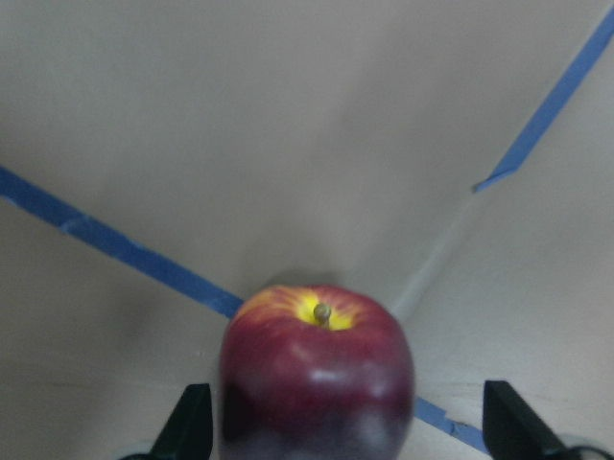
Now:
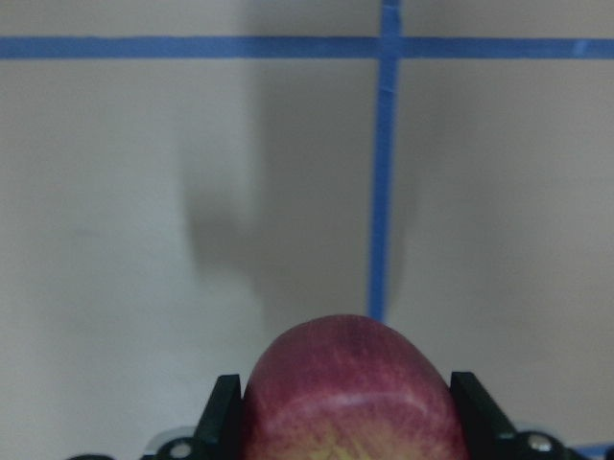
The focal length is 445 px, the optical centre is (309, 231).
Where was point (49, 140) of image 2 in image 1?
out of view
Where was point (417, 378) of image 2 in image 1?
moved
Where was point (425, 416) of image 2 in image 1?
moved
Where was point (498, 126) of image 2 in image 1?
out of view
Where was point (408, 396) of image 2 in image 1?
moved
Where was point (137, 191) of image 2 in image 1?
out of view
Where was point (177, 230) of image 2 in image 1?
out of view
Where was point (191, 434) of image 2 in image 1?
on the gripper
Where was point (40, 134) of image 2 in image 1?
out of view
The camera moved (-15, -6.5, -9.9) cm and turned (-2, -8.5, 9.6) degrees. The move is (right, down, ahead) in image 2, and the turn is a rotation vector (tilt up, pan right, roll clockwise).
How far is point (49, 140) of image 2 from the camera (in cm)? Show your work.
In image 1: out of view, so can't triangulate
Depth ≈ 25.7 cm
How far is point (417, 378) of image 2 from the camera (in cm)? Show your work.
In image 1: it moved, so can't triangulate
Depth ≈ 13.7 cm
